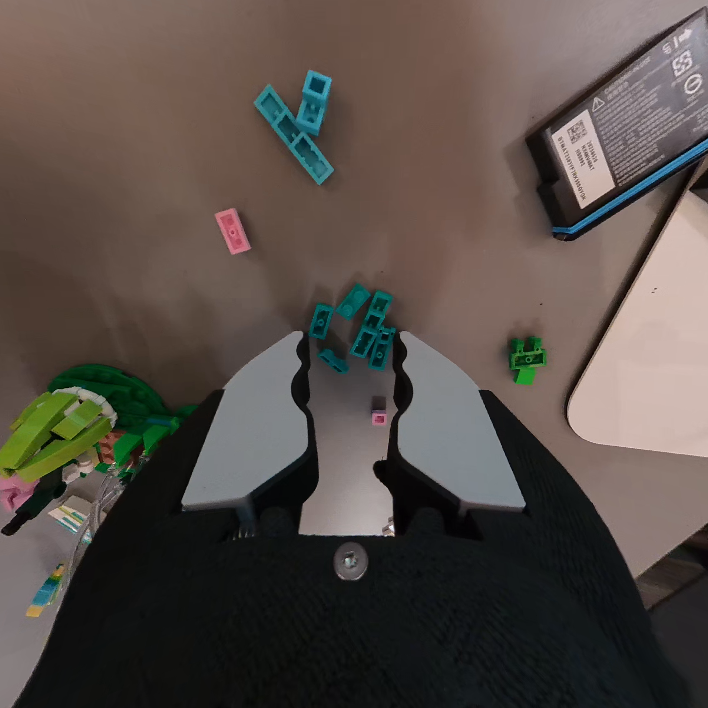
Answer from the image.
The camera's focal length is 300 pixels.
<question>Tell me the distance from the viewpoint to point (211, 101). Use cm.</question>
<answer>Approximately 10.6 cm.</answer>
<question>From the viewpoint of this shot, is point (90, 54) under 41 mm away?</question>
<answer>No.</answer>
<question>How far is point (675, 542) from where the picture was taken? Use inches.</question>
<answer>About 8.3 in from the camera.</answer>
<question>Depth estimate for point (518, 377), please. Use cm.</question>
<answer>The depth is 14.8 cm.</answer>
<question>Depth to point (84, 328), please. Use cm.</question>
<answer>Point (84, 328) sits about 14.6 cm away.</answer>
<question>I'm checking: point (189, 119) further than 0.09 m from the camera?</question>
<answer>Yes.</answer>
